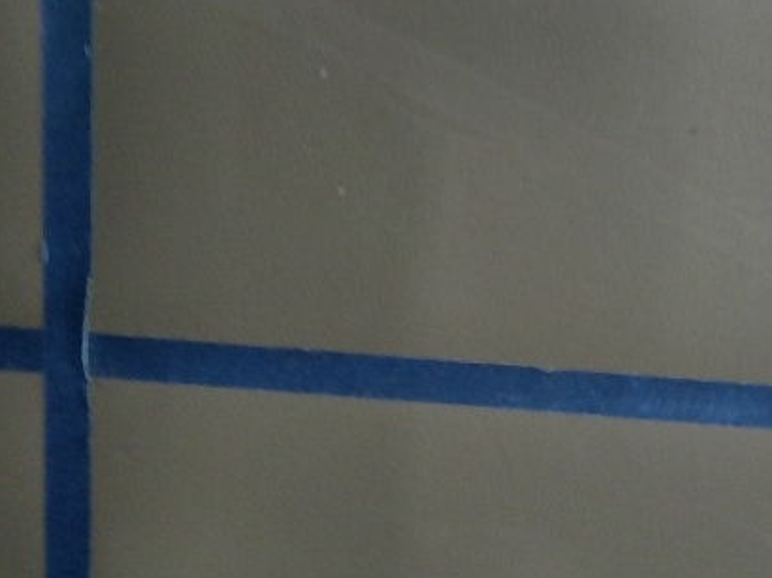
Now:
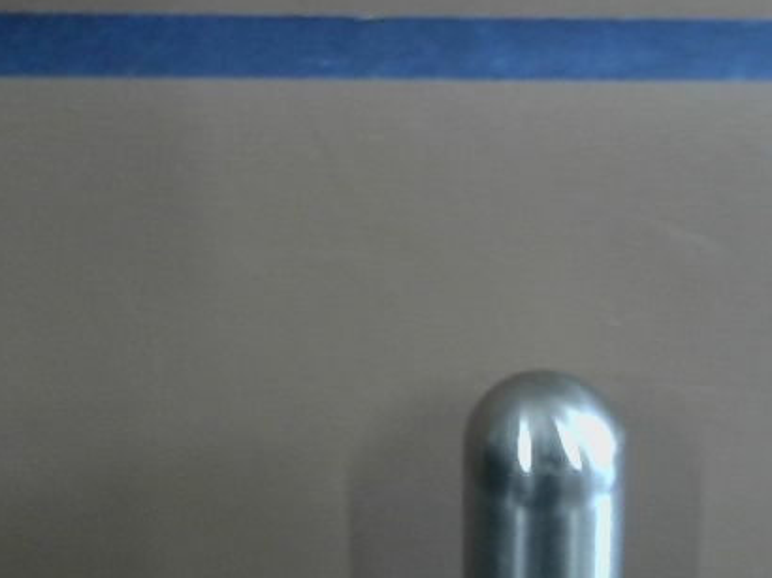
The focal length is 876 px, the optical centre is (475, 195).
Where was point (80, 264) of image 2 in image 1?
[309, 527]
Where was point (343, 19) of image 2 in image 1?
[531, 369]
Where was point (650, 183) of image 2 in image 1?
[752, 502]
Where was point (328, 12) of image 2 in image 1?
[520, 363]
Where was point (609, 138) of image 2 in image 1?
[723, 467]
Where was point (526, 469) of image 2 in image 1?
out of view
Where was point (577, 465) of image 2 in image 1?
out of view
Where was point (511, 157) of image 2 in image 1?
[646, 475]
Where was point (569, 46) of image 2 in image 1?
[699, 399]
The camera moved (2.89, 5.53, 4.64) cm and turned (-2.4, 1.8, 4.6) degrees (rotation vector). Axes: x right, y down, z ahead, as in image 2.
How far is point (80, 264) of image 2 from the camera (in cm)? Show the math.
In image 1: (309, 527)
Lens distortion: small
Without the rotation = (309, 527) rotated by (2.4, -1.8, -4.6) degrees = (309, 501)
Shift in y = 501 − 264 = 237 px
Pixels from centre = 501 − 195 = 306 px
Depth = (focal length × move down − pixels from centre × move ahead) / shift = (876 × 5.53 − 306 × 4.64) / 237 = (4844.28 − 1419.84) / 237 = 3424.44 / 237 = 14.4 cm
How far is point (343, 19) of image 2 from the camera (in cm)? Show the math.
In image 1: (531, 369)
Lens distortion: small
Without the rotation = (531, 369) rotated by (2.4, -1.8, -4.6) degrees = (515, 327)
Shift in y = 327 − 19 = 308 px
Pixels from centre = 327 − 195 = 132 px
Depth = (focal length × move down − pixels from centre × move ahead) / shift = (876 × 5.53 − 132 × 4.64) / 308 = (4844.28 − 612.48) / 308 = 4231.8 / 308 = 13.7 cm
